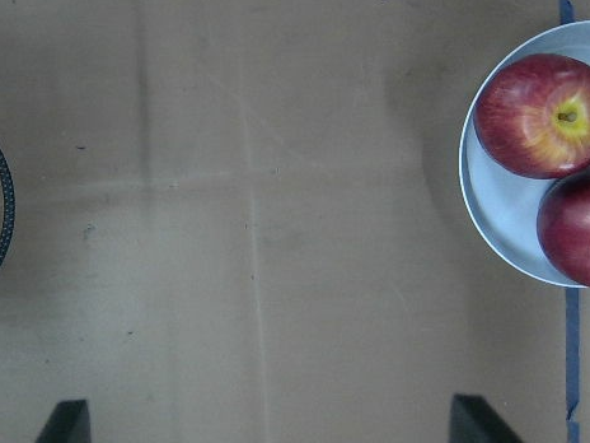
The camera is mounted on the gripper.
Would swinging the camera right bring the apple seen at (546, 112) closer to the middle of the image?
Yes.

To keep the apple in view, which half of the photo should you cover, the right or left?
Left.

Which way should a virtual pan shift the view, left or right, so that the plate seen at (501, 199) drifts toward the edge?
Left.

